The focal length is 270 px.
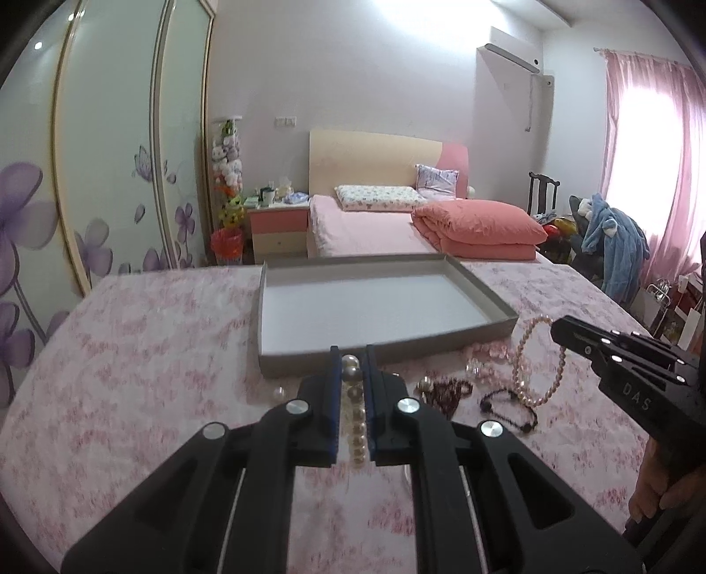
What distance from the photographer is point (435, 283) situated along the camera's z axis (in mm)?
446

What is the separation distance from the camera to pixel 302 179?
213.3 centimetres

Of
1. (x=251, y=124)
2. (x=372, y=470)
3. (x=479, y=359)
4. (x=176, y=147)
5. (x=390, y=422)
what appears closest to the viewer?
(x=390, y=422)

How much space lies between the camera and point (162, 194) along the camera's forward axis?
117.4 centimetres

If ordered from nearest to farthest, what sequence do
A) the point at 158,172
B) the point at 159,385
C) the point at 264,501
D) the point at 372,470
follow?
the point at 264,501
the point at 372,470
the point at 159,385
the point at 158,172

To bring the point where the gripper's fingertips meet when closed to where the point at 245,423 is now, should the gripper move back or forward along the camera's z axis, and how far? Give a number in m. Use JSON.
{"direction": "forward", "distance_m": 0.077}

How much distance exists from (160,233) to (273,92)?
4.655ft

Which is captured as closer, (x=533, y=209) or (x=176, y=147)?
(x=176, y=147)

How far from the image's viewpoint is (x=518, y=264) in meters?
0.554

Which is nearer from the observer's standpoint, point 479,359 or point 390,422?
point 390,422

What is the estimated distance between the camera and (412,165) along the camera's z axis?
216.8cm

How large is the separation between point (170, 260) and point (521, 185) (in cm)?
341.9

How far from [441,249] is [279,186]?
4.521ft

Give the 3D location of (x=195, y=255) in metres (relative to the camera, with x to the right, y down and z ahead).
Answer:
(-1.163, -0.240, 1.763)

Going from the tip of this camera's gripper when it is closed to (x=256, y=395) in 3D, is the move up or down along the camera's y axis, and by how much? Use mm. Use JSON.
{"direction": "down", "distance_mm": 69}

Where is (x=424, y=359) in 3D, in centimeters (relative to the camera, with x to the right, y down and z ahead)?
(8.2, 8.1, 29.4)

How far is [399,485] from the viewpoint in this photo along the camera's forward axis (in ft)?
0.550

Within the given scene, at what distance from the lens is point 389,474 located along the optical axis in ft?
0.580

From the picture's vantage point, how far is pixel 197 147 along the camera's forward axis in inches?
64.42

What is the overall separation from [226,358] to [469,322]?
318 millimetres

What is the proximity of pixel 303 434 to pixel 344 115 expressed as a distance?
236.5 centimetres

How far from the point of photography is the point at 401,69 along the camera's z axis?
1.758m

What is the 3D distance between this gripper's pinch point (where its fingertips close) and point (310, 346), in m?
0.180

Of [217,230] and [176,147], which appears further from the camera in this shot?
[217,230]

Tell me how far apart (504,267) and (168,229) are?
5.344ft

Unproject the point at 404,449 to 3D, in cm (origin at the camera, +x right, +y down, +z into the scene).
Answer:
(1.4, 4.3, 6.3)

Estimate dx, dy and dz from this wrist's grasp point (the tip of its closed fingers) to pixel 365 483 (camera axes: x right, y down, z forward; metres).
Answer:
(0.011, 0.116, 0.039)
